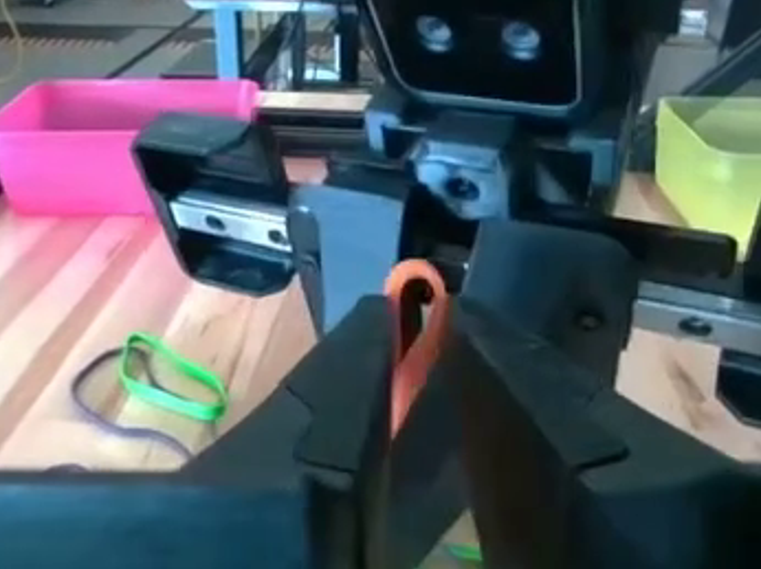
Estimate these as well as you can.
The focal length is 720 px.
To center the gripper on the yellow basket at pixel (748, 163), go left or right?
Right.

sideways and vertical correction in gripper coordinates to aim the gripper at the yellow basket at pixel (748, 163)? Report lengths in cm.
Right 24 cm, then down 8 cm.

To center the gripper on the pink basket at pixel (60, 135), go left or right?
Left.

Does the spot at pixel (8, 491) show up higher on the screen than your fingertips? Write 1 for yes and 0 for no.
0.

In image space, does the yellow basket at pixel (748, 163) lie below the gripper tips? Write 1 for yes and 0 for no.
0.

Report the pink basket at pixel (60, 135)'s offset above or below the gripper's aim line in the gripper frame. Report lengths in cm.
Down 6 cm.

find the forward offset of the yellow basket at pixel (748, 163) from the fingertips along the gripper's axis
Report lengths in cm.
About 34 cm.

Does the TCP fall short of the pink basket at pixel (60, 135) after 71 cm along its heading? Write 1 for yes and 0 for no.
0

